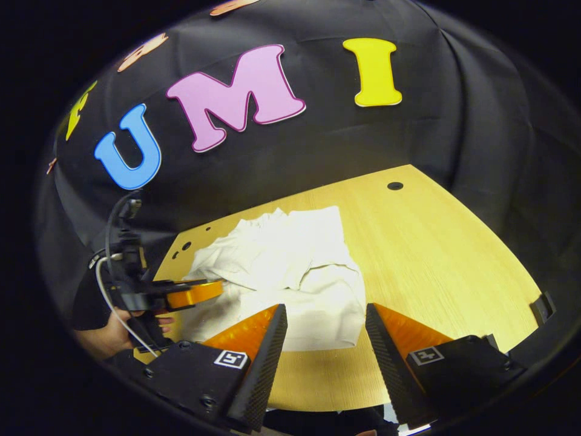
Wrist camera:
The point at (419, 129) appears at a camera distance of 0.523m.
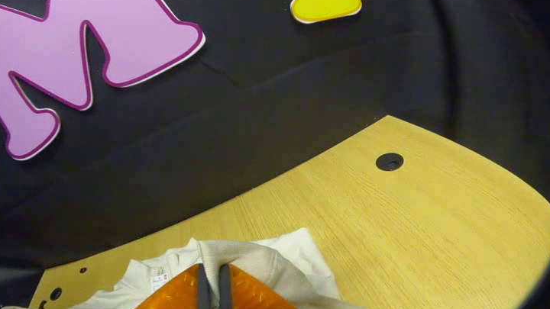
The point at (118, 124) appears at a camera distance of 0.295m.
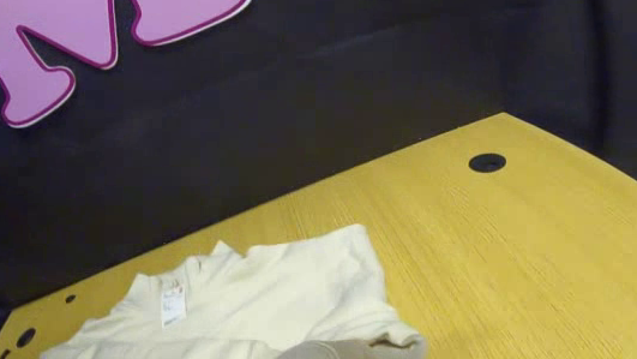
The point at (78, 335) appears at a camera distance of 0.418m.
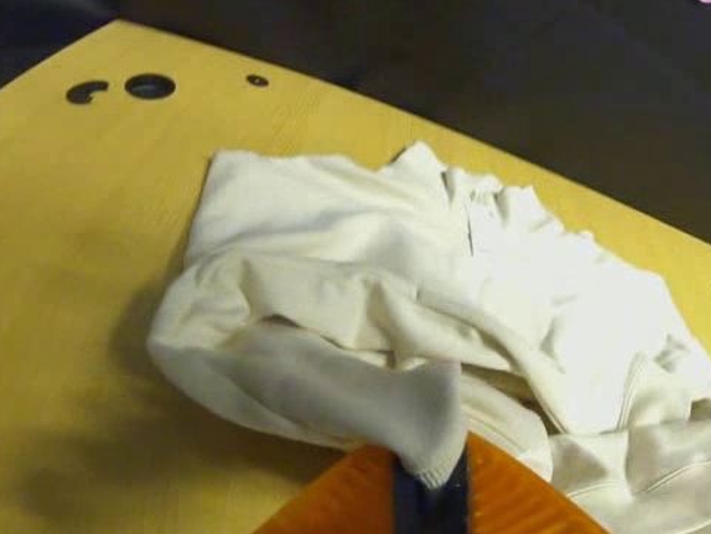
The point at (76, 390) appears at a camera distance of 0.233m.
